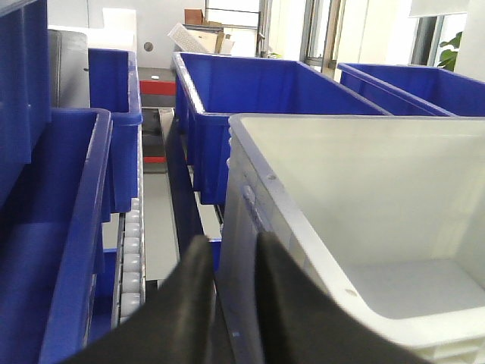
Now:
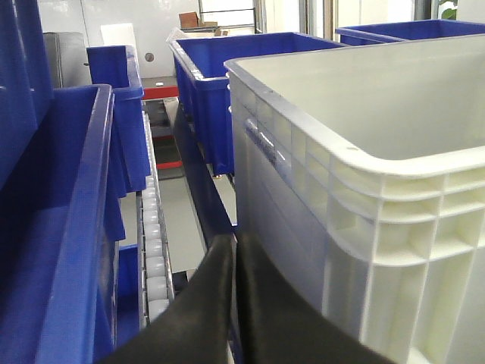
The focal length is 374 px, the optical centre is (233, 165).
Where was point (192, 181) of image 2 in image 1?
[178, 209]
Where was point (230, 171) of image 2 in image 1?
[218, 203]
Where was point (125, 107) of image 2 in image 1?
[121, 132]
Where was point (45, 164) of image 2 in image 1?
[32, 179]
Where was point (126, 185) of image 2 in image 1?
[111, 208]
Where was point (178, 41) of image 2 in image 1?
[182, 54]
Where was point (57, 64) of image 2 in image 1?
[56, 68]
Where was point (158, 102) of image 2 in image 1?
[153, 111]
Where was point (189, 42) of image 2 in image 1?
[193, 57]
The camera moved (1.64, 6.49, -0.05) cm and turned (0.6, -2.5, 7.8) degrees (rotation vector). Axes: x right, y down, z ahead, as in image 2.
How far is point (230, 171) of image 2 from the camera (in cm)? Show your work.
Same point in image 1: (218, 203)
Lens distortion: small
Without the rotation = (218, 203) rotated by (-0.6, 2.5, -7.8) degrees = (240, 208)
Parallax in y = 208 − 171 = 37 px
Pixels from centre = 208 − 165 = 43 px
Depth = (focal length × move down − pixels from centre × move ahead) / parallax = (374 × 6.49 − 43 × (-0.05)) / 37 = (2427.26 − (-2.15)) / 37 = 2429.41 / 37 = 65.7 cm
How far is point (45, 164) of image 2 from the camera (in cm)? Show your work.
Same point in image 1: (32, 179)
Lens distortion: small
Without the rotation = (32, 179) rotated by (-0.6, 2.5, -7.8) degrees = (56, 208)
Parallax in y = 208 − 164 = 44 px
Pixels from centre = 208 − 165 = 43 px
Depth = (focal length × move down − pixels from centre × move ahead) / parallax = (374 × 6.49 − 43 × (-0.05)) / 44 = (2427.26 − (-2.15)) / 44 = 2429.41 / 44 = 55.2 cm
